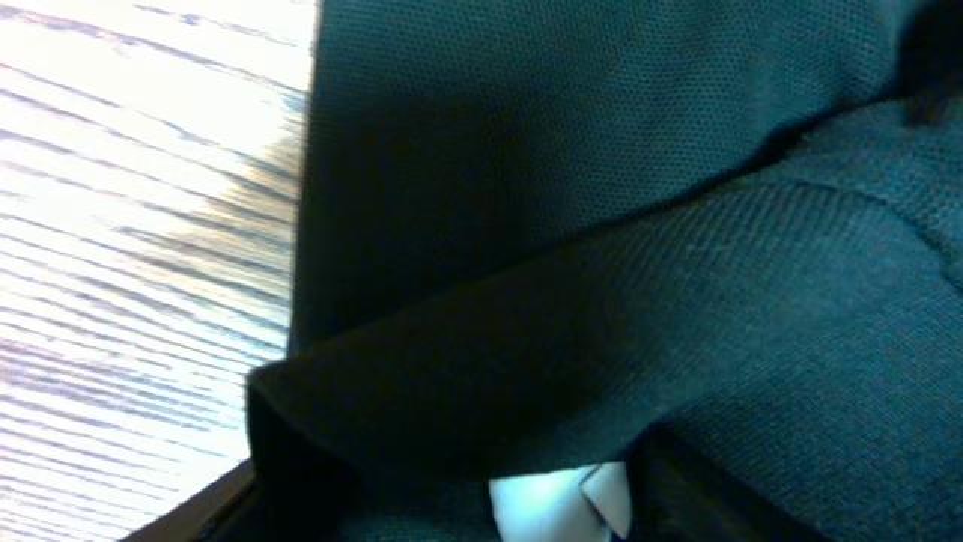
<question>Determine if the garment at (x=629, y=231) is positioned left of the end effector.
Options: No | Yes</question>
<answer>No</answer>
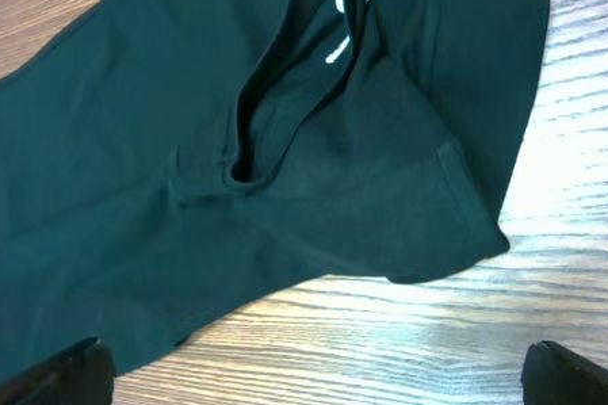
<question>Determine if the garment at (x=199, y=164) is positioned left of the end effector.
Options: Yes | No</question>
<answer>Yes</answer>
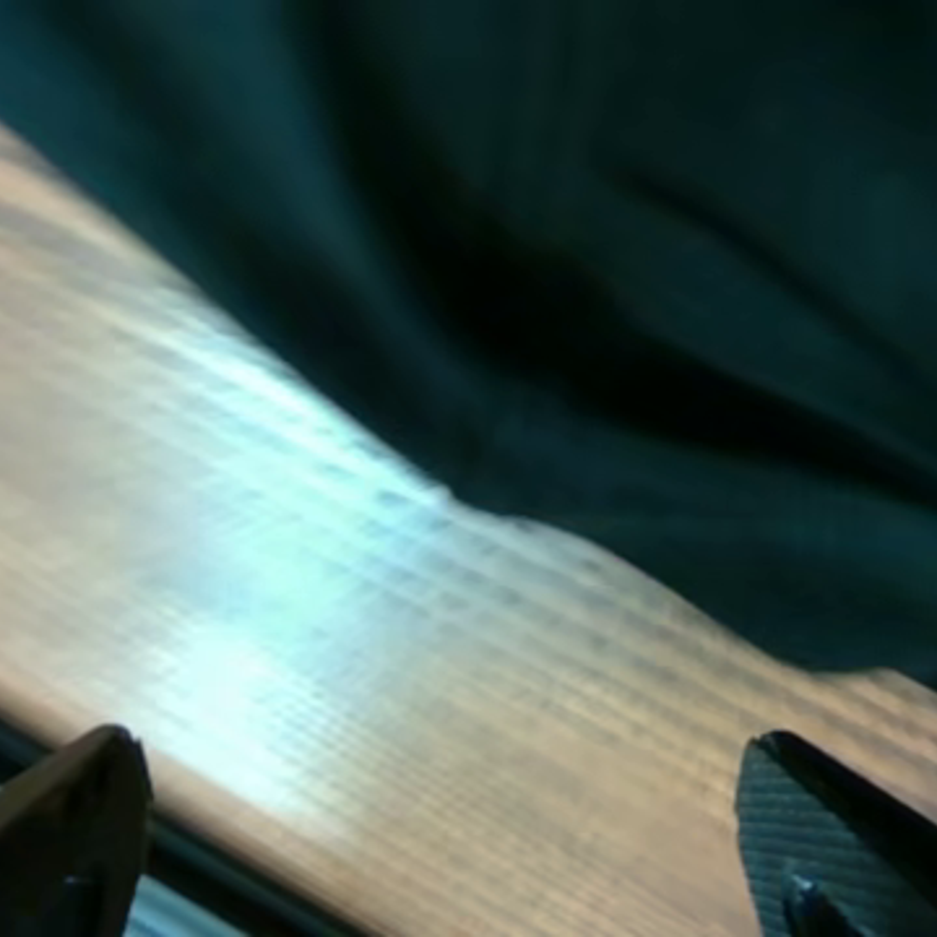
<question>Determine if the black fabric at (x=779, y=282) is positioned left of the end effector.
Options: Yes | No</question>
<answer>No</answer>
